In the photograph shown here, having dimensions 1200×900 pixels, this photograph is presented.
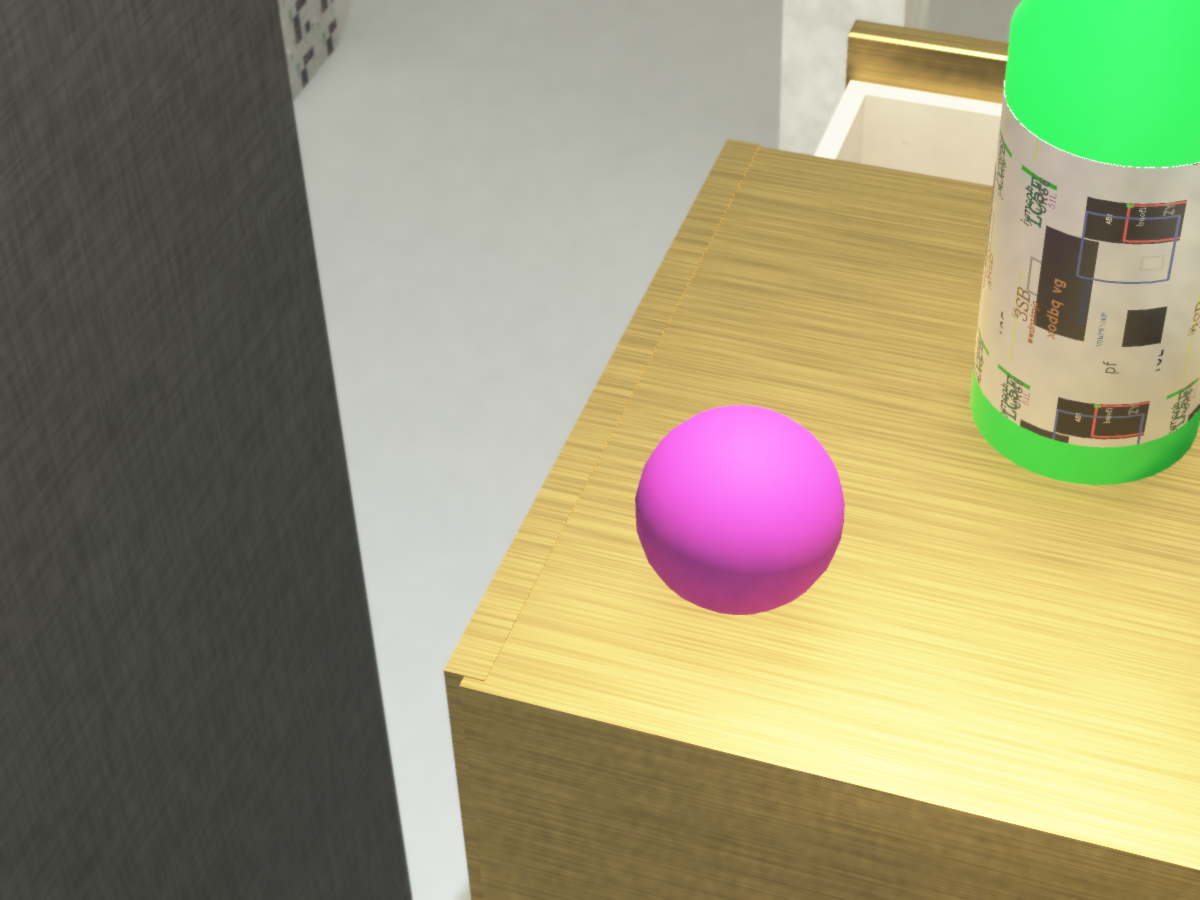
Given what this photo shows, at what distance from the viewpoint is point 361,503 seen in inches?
96.53

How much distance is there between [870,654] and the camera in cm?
58.6

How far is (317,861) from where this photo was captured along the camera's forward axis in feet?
5.44

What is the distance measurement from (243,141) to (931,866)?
841 mm

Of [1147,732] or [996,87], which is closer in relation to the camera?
[1147,732]

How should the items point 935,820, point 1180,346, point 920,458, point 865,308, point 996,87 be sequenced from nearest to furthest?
point 935,820
point 1180,346
point 920,458
point 865,308
point 996,87

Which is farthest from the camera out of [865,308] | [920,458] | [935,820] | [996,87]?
[996,87]

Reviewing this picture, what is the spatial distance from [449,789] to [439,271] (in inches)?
33.11

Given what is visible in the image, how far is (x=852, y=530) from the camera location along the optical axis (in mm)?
621

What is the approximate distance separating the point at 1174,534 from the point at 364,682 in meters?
1.13

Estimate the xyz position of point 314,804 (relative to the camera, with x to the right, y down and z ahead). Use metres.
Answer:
(-0.215, 0.266, 1.628)

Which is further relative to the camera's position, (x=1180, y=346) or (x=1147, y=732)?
(x=1180, y=346)

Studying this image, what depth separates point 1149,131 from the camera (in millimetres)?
549

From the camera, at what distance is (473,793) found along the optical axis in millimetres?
612

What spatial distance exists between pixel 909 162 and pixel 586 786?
0.36 meters

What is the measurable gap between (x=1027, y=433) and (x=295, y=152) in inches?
32.38

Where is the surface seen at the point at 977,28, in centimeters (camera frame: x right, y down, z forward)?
(54.9, -61.3, 315.3)

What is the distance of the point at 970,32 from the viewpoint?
10.321ft

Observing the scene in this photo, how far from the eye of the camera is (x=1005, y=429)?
635 millimetres

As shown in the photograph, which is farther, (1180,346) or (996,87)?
(996,87)

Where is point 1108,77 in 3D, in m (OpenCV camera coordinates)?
(0.128, -0.094, 0.545)

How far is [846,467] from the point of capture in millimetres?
641

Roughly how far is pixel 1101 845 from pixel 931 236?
25.2 centimetres
